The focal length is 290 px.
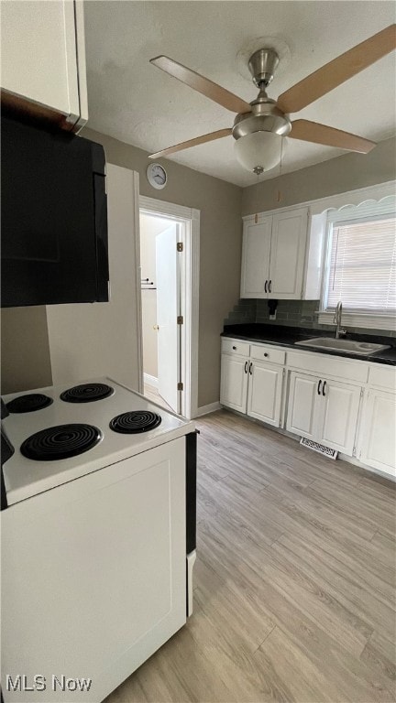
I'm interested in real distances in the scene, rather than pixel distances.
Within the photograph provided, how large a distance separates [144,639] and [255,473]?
141cm

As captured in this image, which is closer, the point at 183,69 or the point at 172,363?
the point at 183,69

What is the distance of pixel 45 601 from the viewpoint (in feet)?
2.50

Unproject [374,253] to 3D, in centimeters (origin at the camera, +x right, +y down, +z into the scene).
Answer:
(161, -90, 263)

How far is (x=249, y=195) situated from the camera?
10.9 ft

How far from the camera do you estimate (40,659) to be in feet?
2.59

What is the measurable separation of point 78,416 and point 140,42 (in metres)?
1.78

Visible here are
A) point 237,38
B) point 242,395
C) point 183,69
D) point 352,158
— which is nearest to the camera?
point 183,69

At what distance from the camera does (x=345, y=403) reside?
7.72 feet

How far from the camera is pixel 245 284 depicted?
3.44m

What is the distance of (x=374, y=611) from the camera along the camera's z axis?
1.32 m

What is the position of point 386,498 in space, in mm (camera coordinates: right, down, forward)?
(1336, 1044, 2051)

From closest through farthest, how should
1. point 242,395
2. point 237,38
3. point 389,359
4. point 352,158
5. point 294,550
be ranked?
point 237,38, point 294,550, point 389,359, point 352,158, point 242,395

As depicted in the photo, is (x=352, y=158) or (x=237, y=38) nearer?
(x=237, y=38)

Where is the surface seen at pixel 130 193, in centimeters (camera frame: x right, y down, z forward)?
(-38, -89, 163)

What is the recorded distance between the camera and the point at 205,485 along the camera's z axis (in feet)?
7.07

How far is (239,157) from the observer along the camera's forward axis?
4.91ft

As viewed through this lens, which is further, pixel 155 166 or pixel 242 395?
pixel 242 395

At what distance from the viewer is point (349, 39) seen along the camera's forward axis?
1398 mm

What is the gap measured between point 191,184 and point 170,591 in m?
3.14

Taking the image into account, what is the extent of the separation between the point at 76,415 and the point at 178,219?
239cm

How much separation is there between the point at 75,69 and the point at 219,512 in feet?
6.99

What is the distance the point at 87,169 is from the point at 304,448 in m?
2.71
